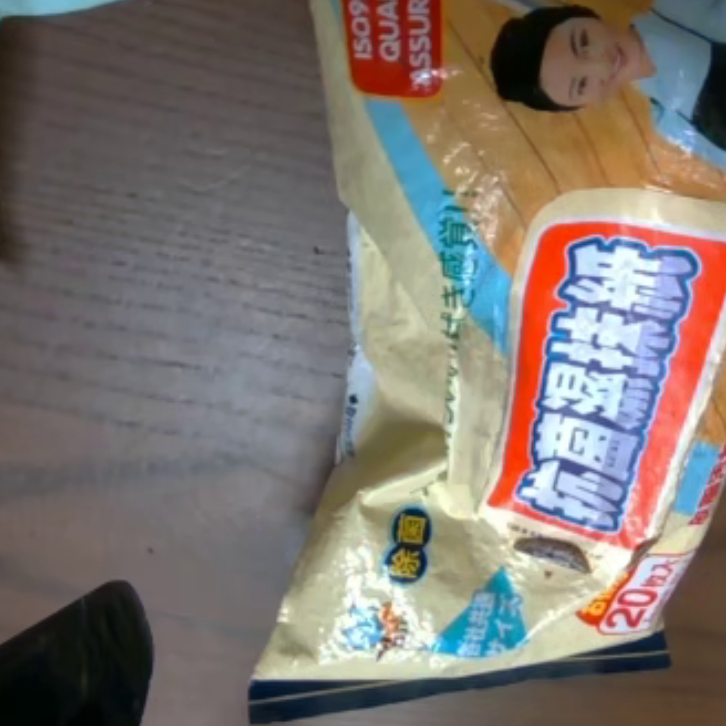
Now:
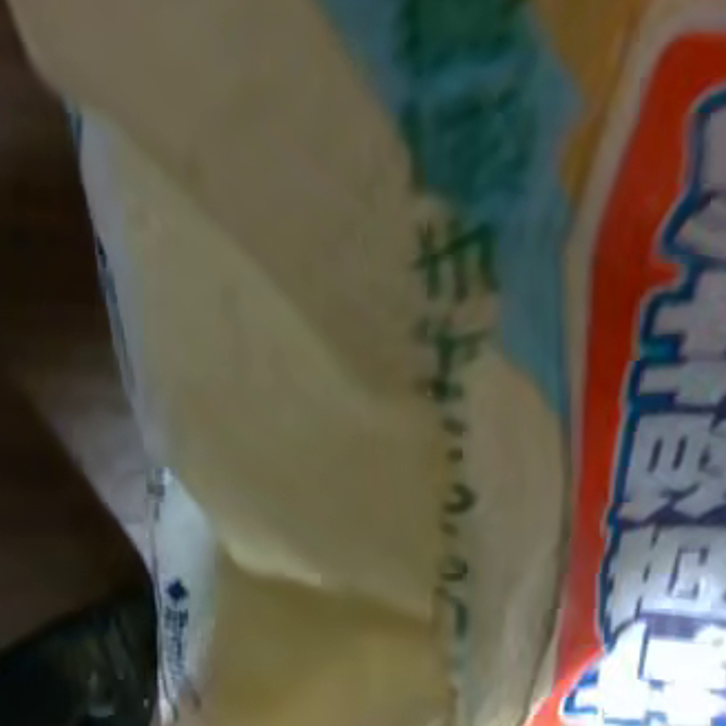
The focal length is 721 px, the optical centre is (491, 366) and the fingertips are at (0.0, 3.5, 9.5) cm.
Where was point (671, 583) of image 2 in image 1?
[571, 445]
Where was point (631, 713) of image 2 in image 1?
[548, 505]
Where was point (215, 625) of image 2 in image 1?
[369, 418]
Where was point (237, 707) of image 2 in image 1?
[374, 457]
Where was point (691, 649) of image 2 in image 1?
[579, 481]
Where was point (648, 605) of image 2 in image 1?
[560, 453]
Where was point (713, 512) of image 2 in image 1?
[590, 414]
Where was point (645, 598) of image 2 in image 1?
[558, 450]
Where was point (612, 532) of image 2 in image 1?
[538, 411]
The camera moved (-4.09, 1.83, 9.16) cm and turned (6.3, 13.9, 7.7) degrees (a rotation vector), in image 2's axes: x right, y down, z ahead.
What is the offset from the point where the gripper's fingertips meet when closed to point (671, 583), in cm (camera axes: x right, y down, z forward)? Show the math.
In image 1: (571, 445)
Lens distortion: small
Without the rotation = (571, 445) rotated by (-6.3, -13.9, -7.7) degrees = (411, 527)
Parallax in x = 411 − 671 = -260 px
Pixels from centre = 411 − 491 = -80 px
Depth = (focal length × move right − pixels from centre × move ahead) / parallax = (721 × (-4.09) − (-80) × 9.16) / (-260) = (-2948.89 − (-732.8)) / (-260) = -2216.09 / (-260) = 8.5 cm
Right of the camera = (x − centre x) × depth / focal length = (671 − 491) × 8.5 / 721 = 2.1 cm
Down from the camera = (y − centre y) × depth / focal length = (583 − 366) × 8.5 / 721 = 2.6 cm
Offset = (right, down, depth) − fingertips = (2.1, 2.6, 8.5) − (0.0, 3.5, 9.5) = (2.1, -0.9, -1.0) cm
If I closed now, would that point be between the fingertips? maybe
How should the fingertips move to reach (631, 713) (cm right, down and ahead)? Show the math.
In image 1: (548, 505)
Lens distortion: small
Without the rotation = (548, 505) rotated by (-6.3, -13.9, -7.7) degrees = (396, 594)
Parallax in x = 396 − 631 = -235 px
Pixels from centre = 396 − 491 = -95 px
Depth = (focal length × move right − pixels from centre × move ahead) / parallax = (721 × (-4.09) − (-95) × 9.16) / (-235) = (-2948.89 − (-870.2)) / (-235) = -2078.69 / (-235) = 8.8 cm
Right of the camera = (x − centre x) × depth / focal length = (631 − 491) × 8.8 / 721 = 1.7 cm
Down from the camera = (y − centre y) × depth / focal length = (713 − 366) × 8.8 / 721 = 4.2 cm
Offset = (right, down, depth) − fingertips = (1.7, 4.2, 8.8) − (0.0, 3.5, 9.5) = (1.7, 0.7, -0.7) cm
If I closed now, would that point be between the fingertips? yes
